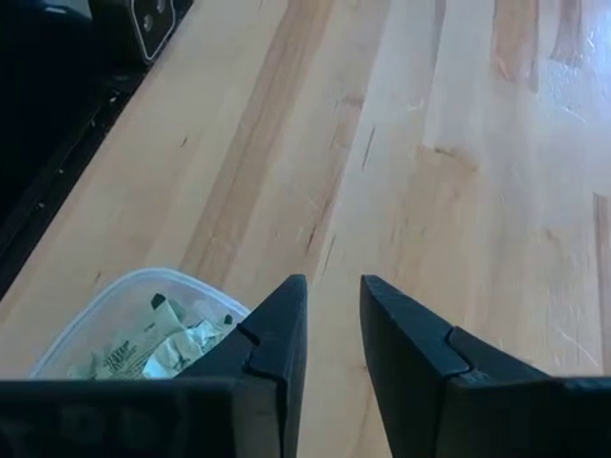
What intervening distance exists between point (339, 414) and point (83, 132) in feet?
0.69

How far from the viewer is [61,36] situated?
1.508 ft

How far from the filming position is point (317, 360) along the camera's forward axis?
8.38 inches

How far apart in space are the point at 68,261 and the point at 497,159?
277 mm

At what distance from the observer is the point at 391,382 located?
0.279 ft

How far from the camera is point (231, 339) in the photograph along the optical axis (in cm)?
7.1

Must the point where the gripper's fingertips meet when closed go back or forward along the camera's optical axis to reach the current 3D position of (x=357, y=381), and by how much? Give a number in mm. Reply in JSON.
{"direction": "forward", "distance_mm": 103}

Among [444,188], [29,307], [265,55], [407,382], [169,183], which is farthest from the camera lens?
[265,55]

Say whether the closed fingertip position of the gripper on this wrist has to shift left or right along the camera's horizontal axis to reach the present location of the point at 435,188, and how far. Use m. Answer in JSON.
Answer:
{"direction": "right", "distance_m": 0.075}

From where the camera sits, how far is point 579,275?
26.4cm

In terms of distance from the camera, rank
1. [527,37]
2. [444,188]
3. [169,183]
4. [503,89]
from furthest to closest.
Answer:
[527,37] → [503,89] → [444,188] → [169,183]

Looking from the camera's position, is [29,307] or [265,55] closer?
[29,307]

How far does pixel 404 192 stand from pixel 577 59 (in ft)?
0.77

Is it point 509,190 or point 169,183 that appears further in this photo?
point 509,190

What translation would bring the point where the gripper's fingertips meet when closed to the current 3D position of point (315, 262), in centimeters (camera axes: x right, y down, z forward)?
(-0.5, 0.1, 12.5)

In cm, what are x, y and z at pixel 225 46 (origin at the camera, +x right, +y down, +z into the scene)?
(-5.6, -12.8, 29.0)

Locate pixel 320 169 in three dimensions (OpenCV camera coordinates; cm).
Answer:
(0.9, -3.7, 26.1)

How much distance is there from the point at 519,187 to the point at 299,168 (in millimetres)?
154

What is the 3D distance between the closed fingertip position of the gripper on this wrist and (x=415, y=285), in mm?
142

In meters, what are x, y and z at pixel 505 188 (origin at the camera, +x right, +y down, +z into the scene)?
(0.137, -0.027, 0.283)

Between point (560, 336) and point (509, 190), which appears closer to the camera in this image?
point (560, 336)

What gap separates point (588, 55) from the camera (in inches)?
14.36

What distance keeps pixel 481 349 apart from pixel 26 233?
226mm

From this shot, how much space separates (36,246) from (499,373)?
0.22 m

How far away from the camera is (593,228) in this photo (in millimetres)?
283

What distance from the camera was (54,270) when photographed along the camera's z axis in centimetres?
20.7

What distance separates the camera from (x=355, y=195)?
258 mm
